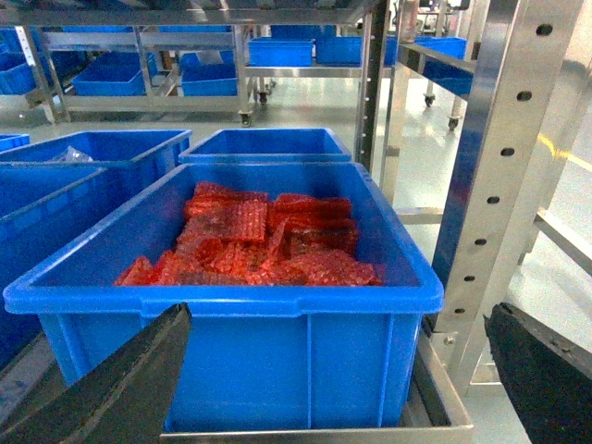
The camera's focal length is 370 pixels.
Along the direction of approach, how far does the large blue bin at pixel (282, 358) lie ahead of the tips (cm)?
about 13.8 cm

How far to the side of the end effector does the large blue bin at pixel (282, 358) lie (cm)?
2.8 cm to the left

